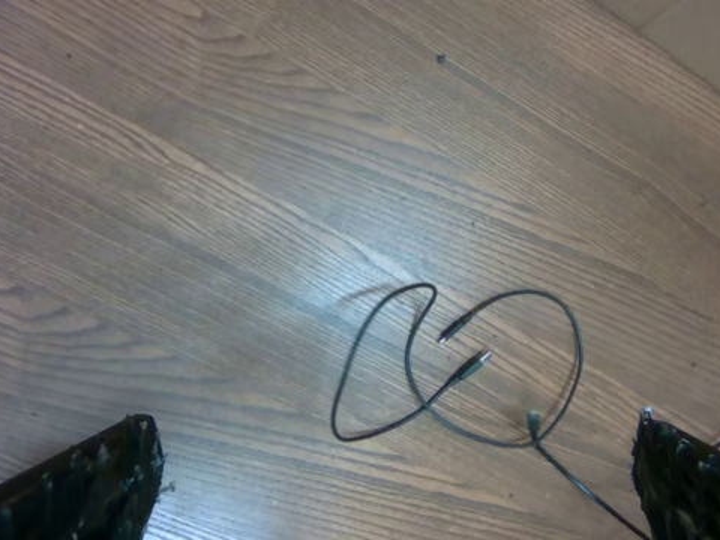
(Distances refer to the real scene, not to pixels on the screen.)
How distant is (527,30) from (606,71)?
105mm

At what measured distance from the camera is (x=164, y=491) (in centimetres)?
42.8

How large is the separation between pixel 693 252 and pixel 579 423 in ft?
0.803

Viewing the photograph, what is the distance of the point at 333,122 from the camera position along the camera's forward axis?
1.545 feet

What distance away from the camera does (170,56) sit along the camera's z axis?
44.9cm

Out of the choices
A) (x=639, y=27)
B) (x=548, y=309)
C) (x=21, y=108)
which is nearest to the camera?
(x=21, y=108)

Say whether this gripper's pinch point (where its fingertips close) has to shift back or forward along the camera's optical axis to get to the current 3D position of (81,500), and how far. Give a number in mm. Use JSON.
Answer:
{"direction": "back", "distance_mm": 18}

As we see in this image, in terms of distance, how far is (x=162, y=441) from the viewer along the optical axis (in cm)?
43.0

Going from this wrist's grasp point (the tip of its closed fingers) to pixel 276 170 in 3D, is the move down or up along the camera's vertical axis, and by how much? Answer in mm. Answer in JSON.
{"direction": "up", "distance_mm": 126}

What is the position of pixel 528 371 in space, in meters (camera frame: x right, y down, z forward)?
(0.175, 0.105, 0.491)

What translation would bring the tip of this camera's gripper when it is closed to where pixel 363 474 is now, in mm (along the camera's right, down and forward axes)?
(-3, 158, 362)

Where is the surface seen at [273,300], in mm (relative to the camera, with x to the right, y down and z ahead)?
(-77, 28, 452)

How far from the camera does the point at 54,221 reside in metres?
0.426

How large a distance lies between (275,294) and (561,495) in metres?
0.359

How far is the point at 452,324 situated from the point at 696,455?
40.9cm

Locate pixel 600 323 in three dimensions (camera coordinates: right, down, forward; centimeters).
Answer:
(26.3, 5.8, 50.9)

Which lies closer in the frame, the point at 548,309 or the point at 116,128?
the point at 116,128

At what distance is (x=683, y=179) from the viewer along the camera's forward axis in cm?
53.8

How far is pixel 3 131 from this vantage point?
42.4cm

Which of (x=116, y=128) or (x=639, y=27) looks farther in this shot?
(x=639, y=27)

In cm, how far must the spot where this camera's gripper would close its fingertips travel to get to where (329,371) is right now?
36.9

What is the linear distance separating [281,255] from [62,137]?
205 millimetres

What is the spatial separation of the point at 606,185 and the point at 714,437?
0.320 m

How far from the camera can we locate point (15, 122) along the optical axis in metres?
0.426

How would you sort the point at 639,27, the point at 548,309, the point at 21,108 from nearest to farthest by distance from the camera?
1. the point at 21,108
2. the point at 548,309
3. the point at 639,27

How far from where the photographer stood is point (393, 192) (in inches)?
18.77
